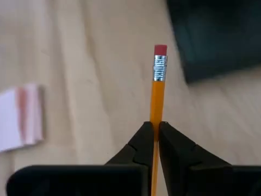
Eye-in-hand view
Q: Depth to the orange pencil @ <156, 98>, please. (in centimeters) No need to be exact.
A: I'd say 10 centimeters.
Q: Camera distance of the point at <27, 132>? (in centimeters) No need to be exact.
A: Around 21 centimeters.
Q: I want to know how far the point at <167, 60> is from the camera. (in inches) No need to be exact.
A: Looks like 7 inches.
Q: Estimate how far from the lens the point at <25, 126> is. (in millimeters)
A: The depth is 210 millimeters.
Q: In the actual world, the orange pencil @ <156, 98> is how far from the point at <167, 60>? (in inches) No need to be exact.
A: 4 inches or so.
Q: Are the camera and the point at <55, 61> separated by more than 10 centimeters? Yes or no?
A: yes
